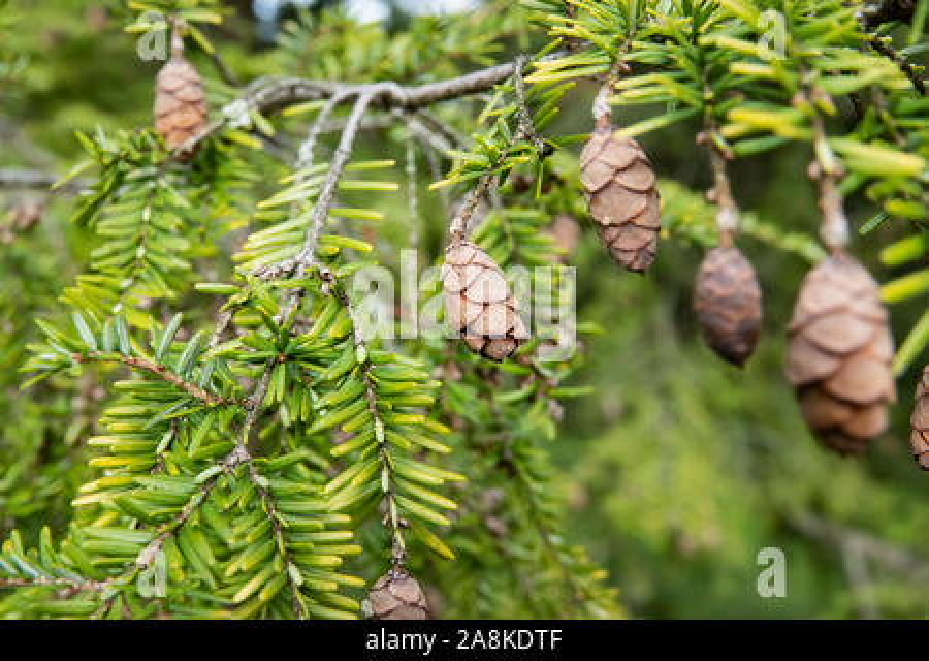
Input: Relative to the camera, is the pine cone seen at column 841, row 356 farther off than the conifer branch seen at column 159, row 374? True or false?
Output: false
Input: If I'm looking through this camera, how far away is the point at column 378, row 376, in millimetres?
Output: 118 mm or so.
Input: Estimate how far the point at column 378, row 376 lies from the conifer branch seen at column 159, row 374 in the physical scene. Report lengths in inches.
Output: About 1.4 in apart.
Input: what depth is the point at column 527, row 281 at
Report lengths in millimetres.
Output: 154 mm, roughly.
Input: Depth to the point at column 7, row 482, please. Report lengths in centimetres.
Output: About 15.8 cm.
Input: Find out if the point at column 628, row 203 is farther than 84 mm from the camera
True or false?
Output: true
